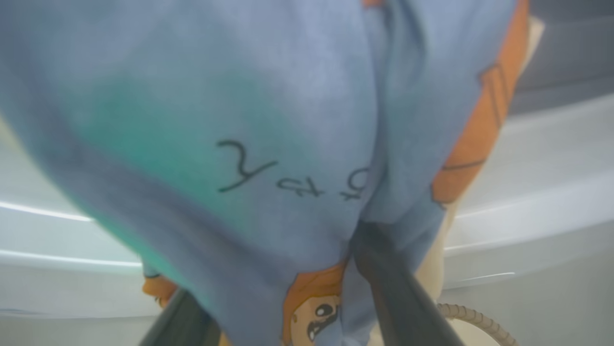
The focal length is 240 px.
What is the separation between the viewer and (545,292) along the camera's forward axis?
1.023 ft

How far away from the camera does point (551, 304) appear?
0.303 metres

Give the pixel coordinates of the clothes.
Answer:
(192, 120)

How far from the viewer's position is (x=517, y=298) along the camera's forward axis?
0.303m

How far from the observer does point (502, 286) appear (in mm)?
309
